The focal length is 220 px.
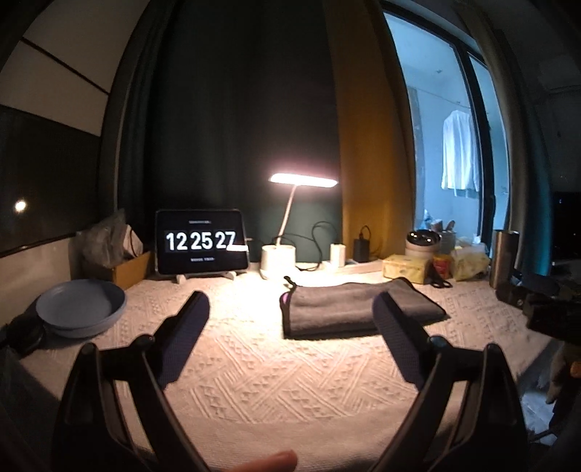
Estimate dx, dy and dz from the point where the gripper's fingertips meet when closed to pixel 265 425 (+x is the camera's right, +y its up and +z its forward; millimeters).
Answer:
(-21, -142, 18)

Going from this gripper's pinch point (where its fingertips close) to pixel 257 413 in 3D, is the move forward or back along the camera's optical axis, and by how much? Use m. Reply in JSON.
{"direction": "forward", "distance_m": 0.033}

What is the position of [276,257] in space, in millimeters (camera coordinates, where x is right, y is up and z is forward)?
(-33, -59, 594)

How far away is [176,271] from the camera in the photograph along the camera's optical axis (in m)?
0.50

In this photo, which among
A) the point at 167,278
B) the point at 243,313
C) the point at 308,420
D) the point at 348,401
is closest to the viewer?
the point at 308,420

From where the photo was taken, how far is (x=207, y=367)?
22.4cm

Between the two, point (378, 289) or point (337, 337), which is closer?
point (337, 337)

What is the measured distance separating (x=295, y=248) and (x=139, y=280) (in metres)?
0.42

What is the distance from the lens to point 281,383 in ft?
0.69

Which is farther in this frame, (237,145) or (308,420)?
(237,145)

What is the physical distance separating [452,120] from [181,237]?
2351 mm

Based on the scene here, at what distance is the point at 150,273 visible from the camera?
49.8 centimetres

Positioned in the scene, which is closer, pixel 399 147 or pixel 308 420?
pixel 308 420

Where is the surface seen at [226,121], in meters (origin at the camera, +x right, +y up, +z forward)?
(-0.183, 0.335, 0.575)

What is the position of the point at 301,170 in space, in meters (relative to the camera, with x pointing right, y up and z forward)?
(0.038, 0.186, 0.625)

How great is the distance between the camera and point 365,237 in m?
0.67

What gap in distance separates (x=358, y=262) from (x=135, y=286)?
1.992 ft

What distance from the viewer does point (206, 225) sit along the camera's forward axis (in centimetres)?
57.7

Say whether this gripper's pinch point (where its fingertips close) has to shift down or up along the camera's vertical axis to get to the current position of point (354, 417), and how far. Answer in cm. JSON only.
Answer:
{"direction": "down", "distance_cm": 14.4}

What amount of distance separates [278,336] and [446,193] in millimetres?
2514

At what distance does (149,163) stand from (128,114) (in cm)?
17.7

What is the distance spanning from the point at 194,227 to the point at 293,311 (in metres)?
0.36

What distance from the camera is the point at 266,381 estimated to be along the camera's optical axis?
0.703 feet

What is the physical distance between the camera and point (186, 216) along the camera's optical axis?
0.56 meters

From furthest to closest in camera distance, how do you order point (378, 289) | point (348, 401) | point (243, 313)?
1. point (378, 289)
2. point (243, 313)
3. point (348, 401)

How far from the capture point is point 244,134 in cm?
59.2

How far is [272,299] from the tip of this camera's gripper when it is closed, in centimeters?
32.8
